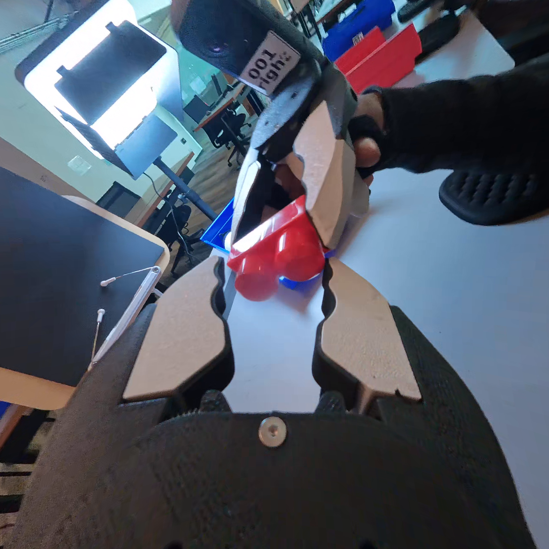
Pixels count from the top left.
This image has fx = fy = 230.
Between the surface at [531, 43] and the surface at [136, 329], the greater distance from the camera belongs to the surface at [531, 43].
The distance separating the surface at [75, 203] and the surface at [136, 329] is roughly 21 inches.
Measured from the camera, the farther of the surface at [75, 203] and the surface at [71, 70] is the surface at [75, 203].
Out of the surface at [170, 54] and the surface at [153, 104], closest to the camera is the surface at [170, 54].
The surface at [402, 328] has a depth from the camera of 3 inches.
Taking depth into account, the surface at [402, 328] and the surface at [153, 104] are 30 inches apart.
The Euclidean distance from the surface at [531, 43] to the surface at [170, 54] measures 34 inches.
